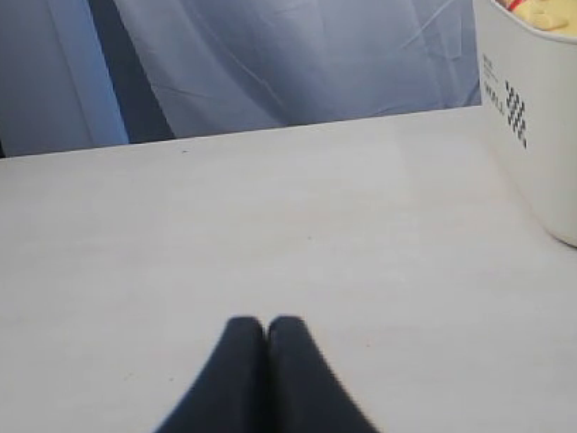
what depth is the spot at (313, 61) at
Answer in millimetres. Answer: 852 mm
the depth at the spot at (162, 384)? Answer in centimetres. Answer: 40.6 cm
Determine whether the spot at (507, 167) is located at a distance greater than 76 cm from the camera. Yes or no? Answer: no
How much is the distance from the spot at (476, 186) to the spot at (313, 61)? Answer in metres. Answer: 0.366 m
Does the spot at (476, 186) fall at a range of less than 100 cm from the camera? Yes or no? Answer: yes
